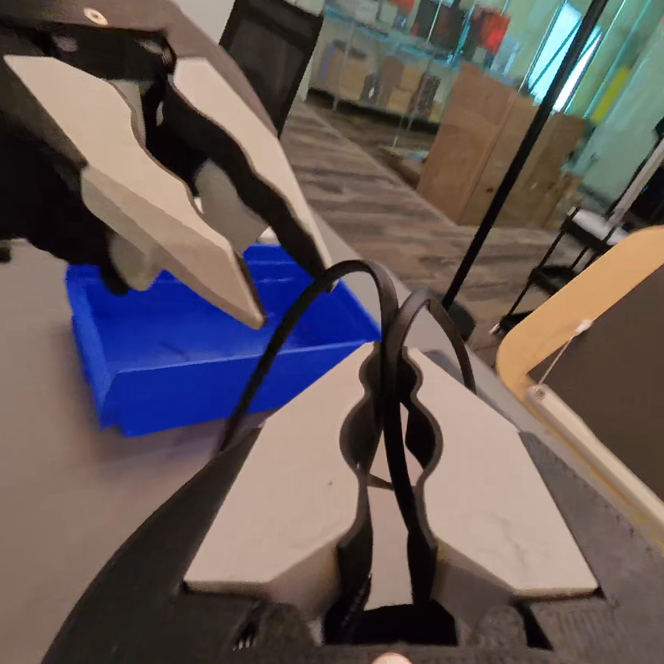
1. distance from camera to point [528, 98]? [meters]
3.02m.
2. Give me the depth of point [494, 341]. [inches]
86in from the camera.
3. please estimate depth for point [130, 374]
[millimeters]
Its depth is about 372mm.
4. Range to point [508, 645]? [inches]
Estimated at 2in.
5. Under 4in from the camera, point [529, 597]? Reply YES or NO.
YES
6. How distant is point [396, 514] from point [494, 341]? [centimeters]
My estimate is 193cm.
